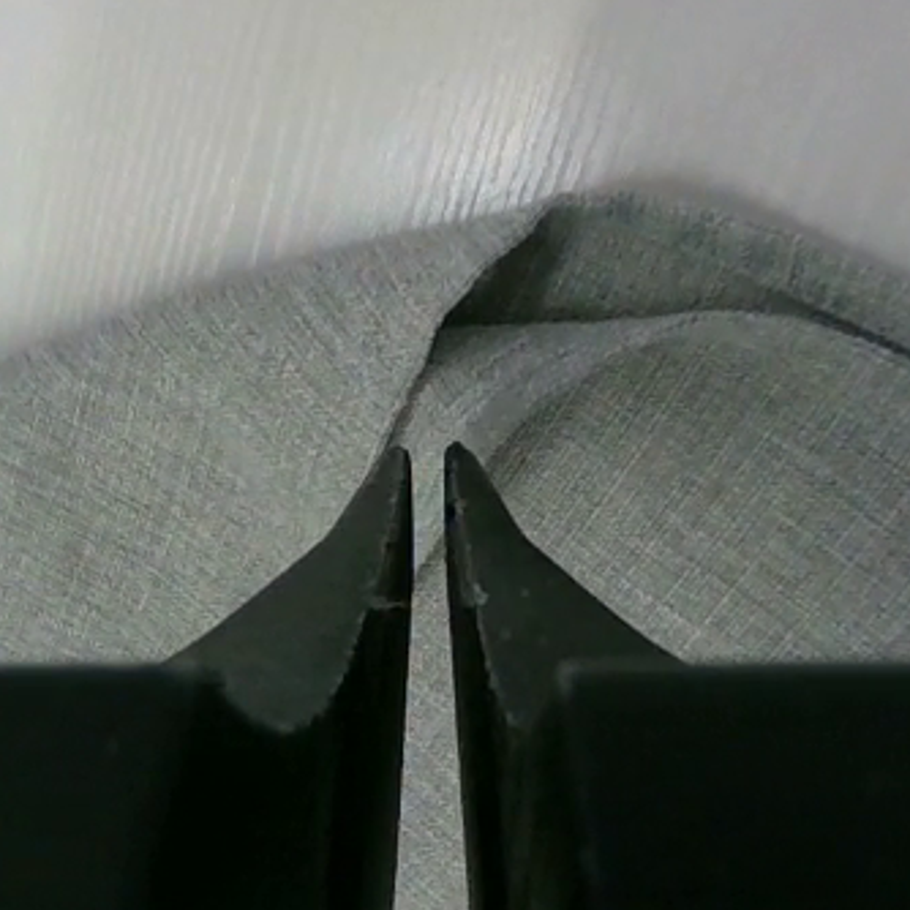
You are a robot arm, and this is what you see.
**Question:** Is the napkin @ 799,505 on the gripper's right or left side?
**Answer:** right

